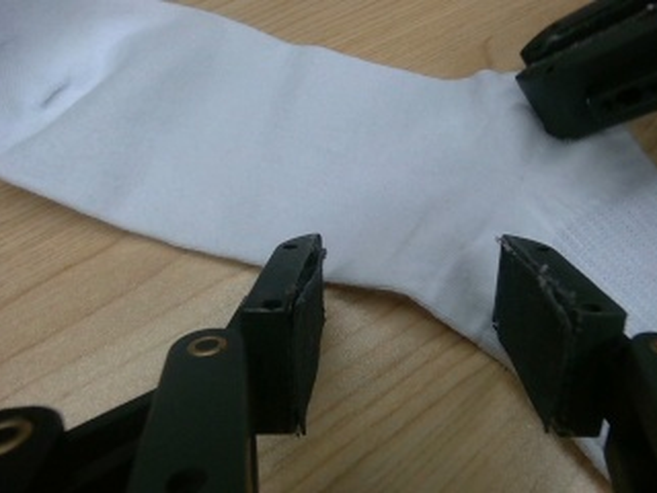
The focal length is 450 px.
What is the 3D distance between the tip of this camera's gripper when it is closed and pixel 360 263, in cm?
1.2

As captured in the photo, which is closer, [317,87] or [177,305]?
[177,305]

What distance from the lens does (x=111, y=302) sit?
0.12 metres

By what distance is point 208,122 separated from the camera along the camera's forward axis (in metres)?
0.14

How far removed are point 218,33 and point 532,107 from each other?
0.347 feet

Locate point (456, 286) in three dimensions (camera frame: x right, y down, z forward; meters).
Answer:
(0.029, 0.009, 0.098)

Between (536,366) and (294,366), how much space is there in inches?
1.65

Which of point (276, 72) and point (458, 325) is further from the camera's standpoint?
point (276, 72)

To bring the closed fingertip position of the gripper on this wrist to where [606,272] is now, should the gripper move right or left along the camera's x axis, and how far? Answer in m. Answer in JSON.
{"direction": "right", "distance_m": 0.053}

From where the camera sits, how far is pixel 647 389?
2.17 inches

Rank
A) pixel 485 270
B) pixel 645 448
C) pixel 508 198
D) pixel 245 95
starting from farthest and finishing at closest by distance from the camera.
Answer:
1. pixel 245 95
2. pixel 508 198
3. pixel 485 270
4. pixel 645 448

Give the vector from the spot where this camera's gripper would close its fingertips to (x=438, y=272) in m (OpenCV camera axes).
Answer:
(0.006, -0.002, -0.009)

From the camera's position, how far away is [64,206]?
0.13 metres

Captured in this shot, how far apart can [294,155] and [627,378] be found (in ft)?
0.33

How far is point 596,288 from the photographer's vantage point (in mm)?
70

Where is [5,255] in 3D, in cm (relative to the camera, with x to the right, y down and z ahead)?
(-8.4, 0.2, 12.3)

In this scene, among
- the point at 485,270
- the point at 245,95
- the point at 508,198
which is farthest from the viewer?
the point at 245,95

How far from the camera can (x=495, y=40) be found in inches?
6.14

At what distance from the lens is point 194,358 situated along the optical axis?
6.3cm

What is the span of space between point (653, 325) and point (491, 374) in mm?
44

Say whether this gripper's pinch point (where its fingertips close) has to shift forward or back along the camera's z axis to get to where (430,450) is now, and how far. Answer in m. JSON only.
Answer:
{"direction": "back", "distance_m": 0.018}

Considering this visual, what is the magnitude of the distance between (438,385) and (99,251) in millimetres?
93

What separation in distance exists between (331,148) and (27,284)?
8.6 centimetres

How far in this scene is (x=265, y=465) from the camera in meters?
0.10

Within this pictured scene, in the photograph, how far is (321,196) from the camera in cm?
12.4

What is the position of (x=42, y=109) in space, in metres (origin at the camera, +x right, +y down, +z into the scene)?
(-0.083, -0.040, 0.138)
